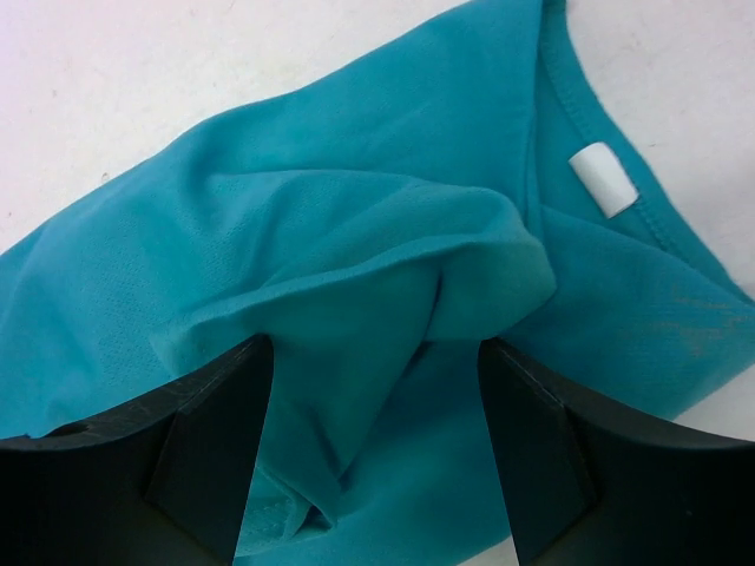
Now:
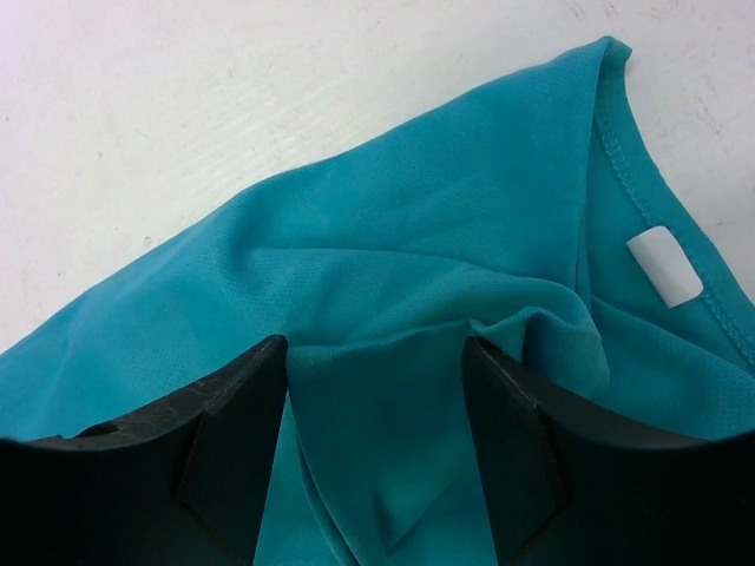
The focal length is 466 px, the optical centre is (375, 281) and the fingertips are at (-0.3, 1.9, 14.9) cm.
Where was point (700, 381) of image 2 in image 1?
[635, 273]
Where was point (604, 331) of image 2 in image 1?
[549, 237]
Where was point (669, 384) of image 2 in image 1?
[610, 278]
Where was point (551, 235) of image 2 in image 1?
[500, 150]
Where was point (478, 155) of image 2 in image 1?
[434, 81]
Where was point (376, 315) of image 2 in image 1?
[330, 231]
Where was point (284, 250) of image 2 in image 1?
[243, 175]
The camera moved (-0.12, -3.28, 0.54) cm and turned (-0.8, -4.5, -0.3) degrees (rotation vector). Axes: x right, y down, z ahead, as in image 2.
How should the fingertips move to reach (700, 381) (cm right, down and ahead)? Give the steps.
Same point in image 1: (635, 273)
Lens distortion: small
With the camera's turn undone = (635, 273) rotated by (0.8, 4.5, 0.3) degrees = (685, 267)
Parallax in y = 267 - 381 = -114 px
Pixels from centre = 267 - 281 = -14 px
Depth = (focal length * move down - pixels from centre * move ahead) / parallax = (466 * (-3.28) - (-14) * 0.54) / (-114) = (-1528.48 - (-7.56)) / (-114) = -1520.92 / (-114) = 13.3 cm
Right of the camera = (x - centre x) * depth / focal length = (700 - 375) * 13.3 / 466 = 9.3 cm
Down from the camera = (y - centre y) * depth / focal length = (381 - 281) * 13.3 / 466 = 2.9 cm
From the fingertips = (right, down, depth) - fingertips = (9.3, 2.9, 13.3) - (-0.3, 1.9, 14.9) = (9.6, 1.0, -1.6) cm
Would the fingertips close on that exact spot? no
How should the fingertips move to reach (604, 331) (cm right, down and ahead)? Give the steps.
Same point in image 1: (549, 237)
Lens distortion: small
With the camera's turn undone = (549, 237) rotated by (0.8, 4.5, 0.3) degrees = (593, 230)
Parallax in y = 230 - 331 = -101 px
Pixels from centre = 230 - 281 = -51 px
Depth = (focal length * move down - pixels from centre * move ahead) / parallax = (466 * (-3.28) - (-51) * 0.54) / (-101) = (-1528.48 - (-27.54)) / (-101) = -1500.94 / (-101) = 14.9 cm
Right of the camera = (x - centre x) * depth / focal length = (604 - 375) * 14.9 / 466 = 7.3 cm
Down from the camera = (y - centre y) * depth / focal length = (331 - 281) * 14.9 / 466 = 1.6 cm
From the fingertips = (right, down, depth) - fingertips = (7.3, 1.6, 14.9) - (-0.3, 1.9, 14.9) = (7.6, -0.3, 0.0) cm
Would the fingertips close on that exact spot? no
